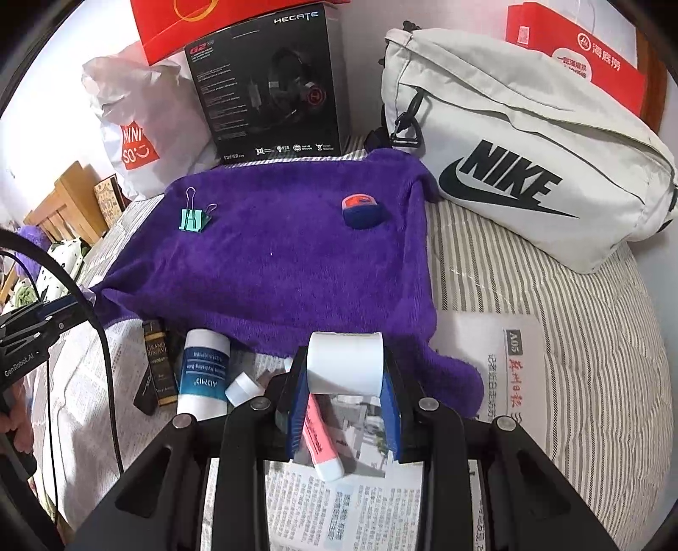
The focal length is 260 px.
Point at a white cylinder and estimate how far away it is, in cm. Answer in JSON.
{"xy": [342, 362], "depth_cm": 10.3}
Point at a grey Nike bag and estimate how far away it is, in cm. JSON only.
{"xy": [523, 144], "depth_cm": 15.7}
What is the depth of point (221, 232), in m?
0.262
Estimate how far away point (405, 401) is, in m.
0.079
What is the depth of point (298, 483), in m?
0.128
